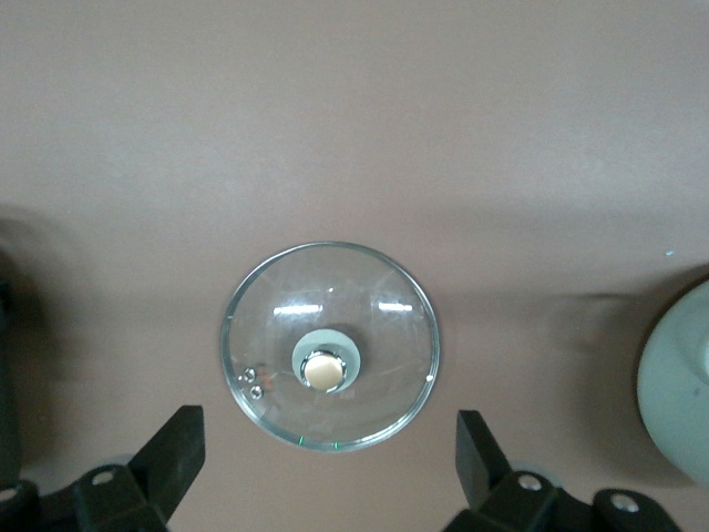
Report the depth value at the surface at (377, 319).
approx. 46.8 cm
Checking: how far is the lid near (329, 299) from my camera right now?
approx. 46.5 cm
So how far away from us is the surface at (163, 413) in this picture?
approx. 49.2 cm
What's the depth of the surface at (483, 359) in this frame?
approx. 47.4 cm
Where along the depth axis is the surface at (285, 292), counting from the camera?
approx. 46.4 cm
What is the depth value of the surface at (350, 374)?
approx. 43.6 cm
